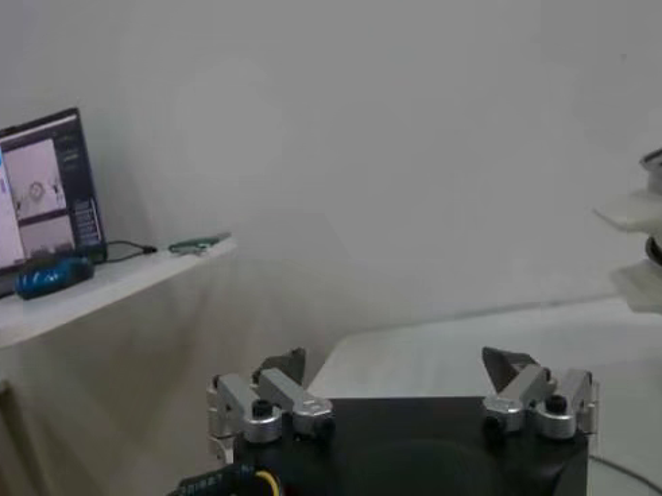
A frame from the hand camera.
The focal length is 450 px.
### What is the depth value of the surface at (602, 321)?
From the lens, the surface at (602, 321) is about 54.6cm away.

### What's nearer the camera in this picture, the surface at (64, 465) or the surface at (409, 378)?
Of the surface at (64, 465) and the surface at (409, 378), the camera is closer to the surface at (409, 378).

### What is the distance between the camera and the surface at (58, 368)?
The surface at (58, 368) lies at roughly 102.7cm from the camera.

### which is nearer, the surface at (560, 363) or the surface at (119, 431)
For the surface at (560, 363) versus the surface at (119, 431), closer to the camera is the surface at (560, 363).

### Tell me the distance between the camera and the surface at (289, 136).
The surface at (289, 136) has a depth from the camera of 72.9cm.

